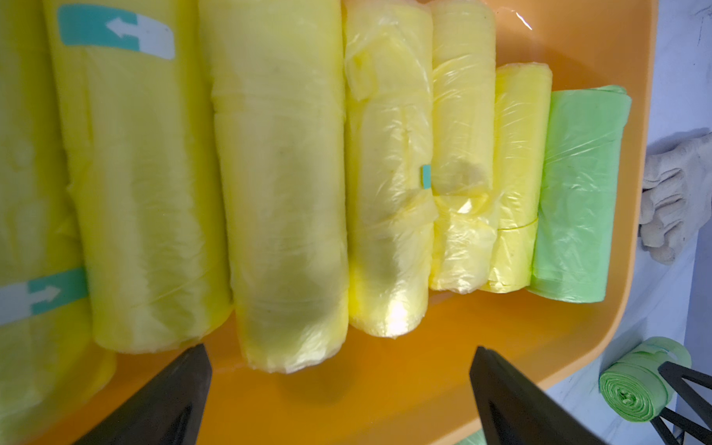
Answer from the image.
I'd like to know which is nearer the camera: pixel column 522, row 172 or pixel column 208, row 164.
Answer: pixel column 208, row 164
I'd like to know which is nearer the camera: pixel column 112, row 316 or pixel column 219, row 385.
Answer: pixel column 112, row 316
I'd like to know which is nearer the camera: pixel column 511, row 29 or pixel column 229, row 197.
Answer: pixel column 229, row 197
What depth would a depth sensor at the camera report for pixel column 219, row 270?
Answer: 9.7 centimeters
How distant is pixel column 219, row 270 from pixel column 229, row 197?
Answer: 2.6 centimeters
